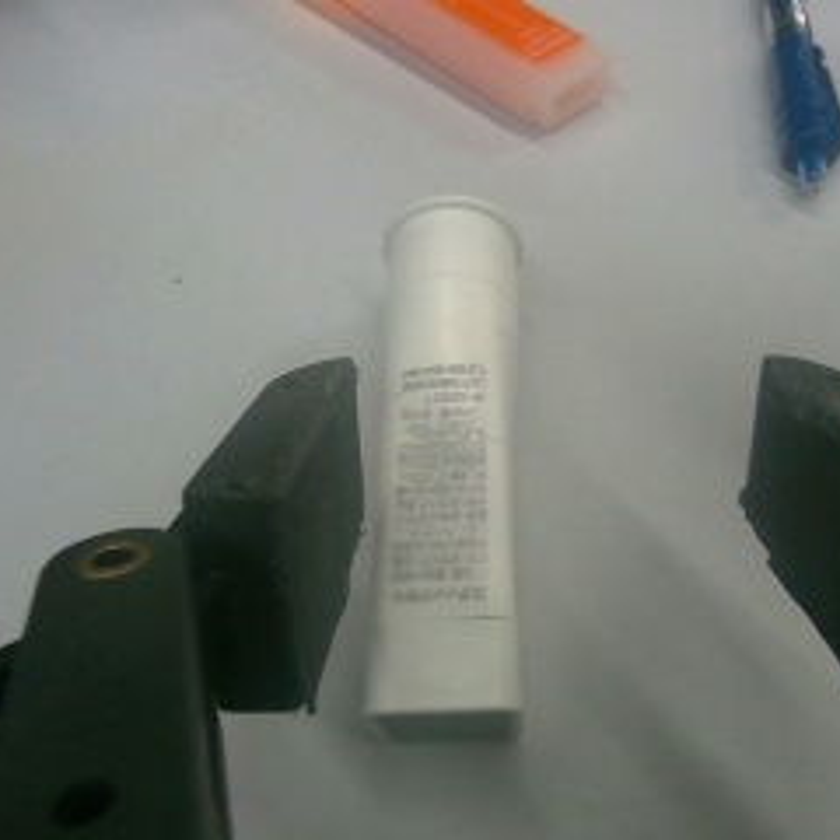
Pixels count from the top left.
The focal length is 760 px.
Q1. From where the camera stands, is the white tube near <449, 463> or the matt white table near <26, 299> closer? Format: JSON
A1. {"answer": "white tube"}

